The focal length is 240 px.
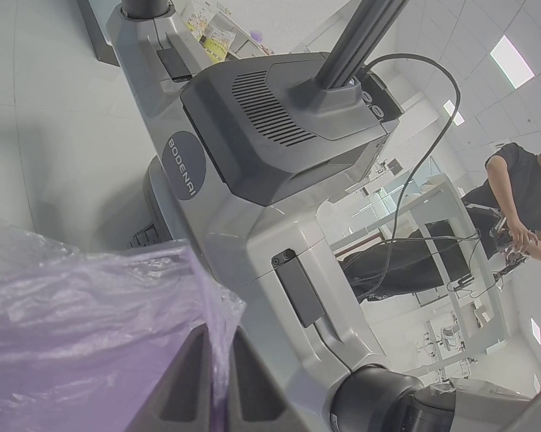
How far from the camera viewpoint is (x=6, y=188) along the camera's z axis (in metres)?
0.328

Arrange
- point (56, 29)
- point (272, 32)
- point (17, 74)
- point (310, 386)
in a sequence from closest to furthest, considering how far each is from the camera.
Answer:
1. point (310, 386)
2. point (17, 74)
3. point (56, 29)
4. point (272, 32)

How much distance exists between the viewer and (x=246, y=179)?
216 millimetres

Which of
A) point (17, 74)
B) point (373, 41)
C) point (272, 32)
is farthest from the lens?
point (272, 32)

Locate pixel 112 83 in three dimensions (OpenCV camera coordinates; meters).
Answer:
(-0.620, -0.547, 0.749)

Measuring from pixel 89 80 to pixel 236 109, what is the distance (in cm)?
87.3

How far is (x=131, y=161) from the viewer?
674 mm

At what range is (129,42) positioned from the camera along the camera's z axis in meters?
0.286

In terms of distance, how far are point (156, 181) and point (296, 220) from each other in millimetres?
306

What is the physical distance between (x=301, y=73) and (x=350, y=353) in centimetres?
32.7

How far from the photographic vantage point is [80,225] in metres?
0.460

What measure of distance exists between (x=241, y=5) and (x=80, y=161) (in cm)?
211.3

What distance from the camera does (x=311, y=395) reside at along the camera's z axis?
23.2cm

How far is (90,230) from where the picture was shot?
478mm

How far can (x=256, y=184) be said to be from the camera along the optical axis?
0.716 feet

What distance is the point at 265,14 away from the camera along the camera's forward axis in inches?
75.65

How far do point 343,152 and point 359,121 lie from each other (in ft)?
0.191

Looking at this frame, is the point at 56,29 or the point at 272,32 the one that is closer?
the point at 56,29

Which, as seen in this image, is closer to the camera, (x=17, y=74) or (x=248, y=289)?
(x=248, y=289)

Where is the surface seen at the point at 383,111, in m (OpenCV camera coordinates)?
(0.154, -0.134, 0.297)

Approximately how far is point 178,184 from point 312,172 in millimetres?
147

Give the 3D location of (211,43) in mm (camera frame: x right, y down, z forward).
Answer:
(-436, -1486, 1721)

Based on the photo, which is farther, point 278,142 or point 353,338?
point 353,338
